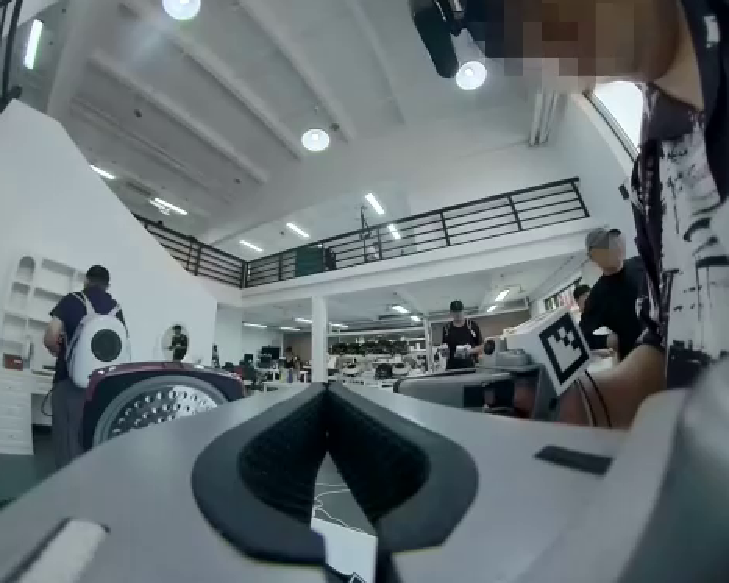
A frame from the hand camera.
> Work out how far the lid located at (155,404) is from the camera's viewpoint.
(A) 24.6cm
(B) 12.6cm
A
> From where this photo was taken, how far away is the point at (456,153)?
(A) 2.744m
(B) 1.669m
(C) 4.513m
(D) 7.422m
C
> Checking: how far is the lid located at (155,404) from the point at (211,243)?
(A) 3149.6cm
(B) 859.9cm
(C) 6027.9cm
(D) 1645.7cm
B
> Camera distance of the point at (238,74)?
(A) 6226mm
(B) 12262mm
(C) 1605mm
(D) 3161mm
D
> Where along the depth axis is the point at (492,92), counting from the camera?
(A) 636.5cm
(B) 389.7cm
B
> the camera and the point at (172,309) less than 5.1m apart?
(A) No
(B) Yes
B
